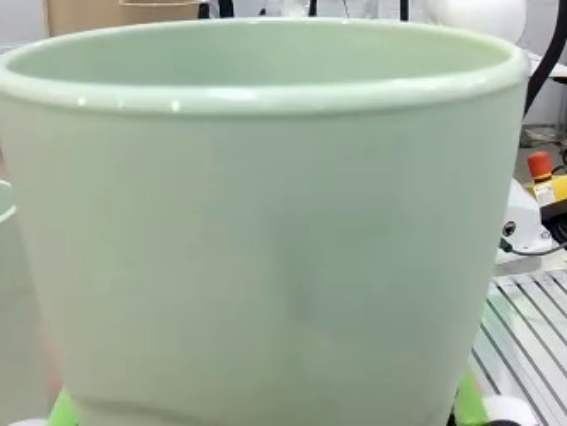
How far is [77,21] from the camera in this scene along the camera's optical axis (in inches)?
79.39

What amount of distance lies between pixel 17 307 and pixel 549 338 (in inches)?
24.16

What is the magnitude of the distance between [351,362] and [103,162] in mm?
37

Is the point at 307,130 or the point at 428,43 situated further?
the point at 428,43

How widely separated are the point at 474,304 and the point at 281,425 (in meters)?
0.031

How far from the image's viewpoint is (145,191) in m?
0.060

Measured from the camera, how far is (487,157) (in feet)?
0.226

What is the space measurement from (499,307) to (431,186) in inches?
29.52

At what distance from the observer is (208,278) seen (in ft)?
0.210

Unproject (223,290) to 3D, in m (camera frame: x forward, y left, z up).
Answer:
(0.065, 0.006, -0.008)

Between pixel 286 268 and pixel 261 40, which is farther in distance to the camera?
pixel 261 40

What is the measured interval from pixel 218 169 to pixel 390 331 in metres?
0.030

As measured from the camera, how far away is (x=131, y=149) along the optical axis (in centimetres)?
5.8

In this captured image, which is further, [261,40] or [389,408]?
[261,40]

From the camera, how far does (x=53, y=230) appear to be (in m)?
0.069

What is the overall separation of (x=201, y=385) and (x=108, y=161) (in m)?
0.030

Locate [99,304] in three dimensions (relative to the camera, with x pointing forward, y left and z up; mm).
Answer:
(70, 21, -11)

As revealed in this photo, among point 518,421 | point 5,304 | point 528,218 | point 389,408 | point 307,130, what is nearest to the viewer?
point 307,130

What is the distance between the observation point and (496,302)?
76.5 centimetres

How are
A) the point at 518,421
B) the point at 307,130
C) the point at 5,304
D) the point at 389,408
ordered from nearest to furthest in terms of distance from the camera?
the point at 307,130 < the point at 389,408 < the point at 518,421 < the point at 5,304

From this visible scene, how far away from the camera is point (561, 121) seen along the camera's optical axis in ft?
11.082

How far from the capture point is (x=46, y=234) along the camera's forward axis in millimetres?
71

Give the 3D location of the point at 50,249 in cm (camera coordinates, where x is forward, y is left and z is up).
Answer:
(7.1, 2.8, -0.5)
